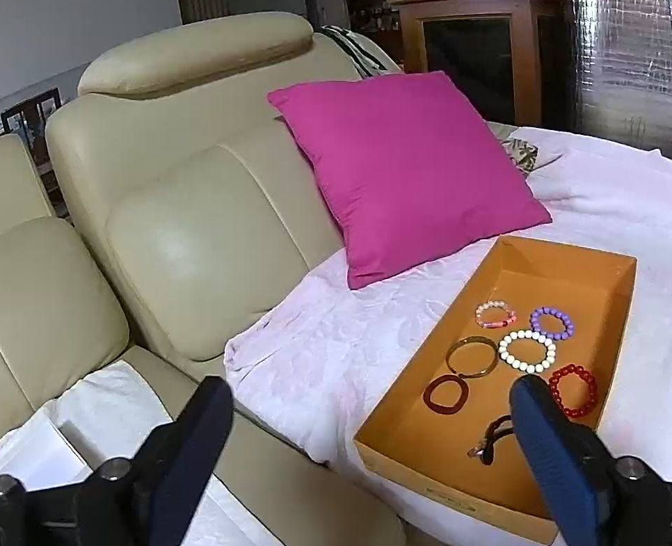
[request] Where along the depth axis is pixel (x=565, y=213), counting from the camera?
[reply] The depth is 0.747 m.
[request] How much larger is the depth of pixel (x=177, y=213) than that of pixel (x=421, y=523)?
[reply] My estimate is 0.233 m.
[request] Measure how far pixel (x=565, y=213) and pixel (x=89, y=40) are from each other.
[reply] Estimated: 4.256 m.
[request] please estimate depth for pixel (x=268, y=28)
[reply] Looks like 0.796 m.
